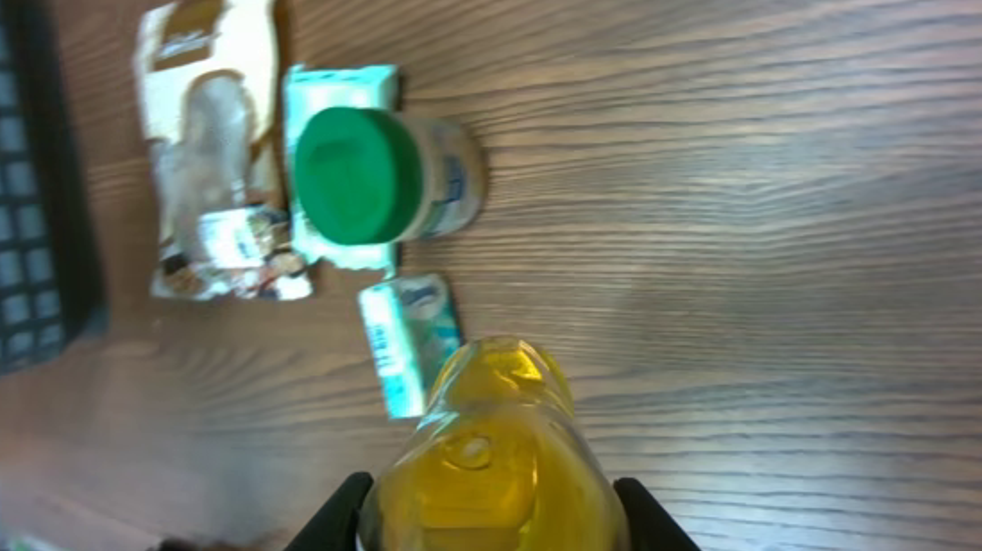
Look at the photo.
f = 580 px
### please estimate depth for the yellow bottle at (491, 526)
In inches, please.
approx. 2.9 inches

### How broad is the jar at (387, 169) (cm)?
approx. 5.9 centimeters

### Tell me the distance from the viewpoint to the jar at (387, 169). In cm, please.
approx. 25.8 centimeters

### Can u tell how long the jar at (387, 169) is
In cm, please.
approx. 9.8 centimeters

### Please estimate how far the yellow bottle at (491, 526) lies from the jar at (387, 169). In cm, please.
approx. 21.1 centimeters

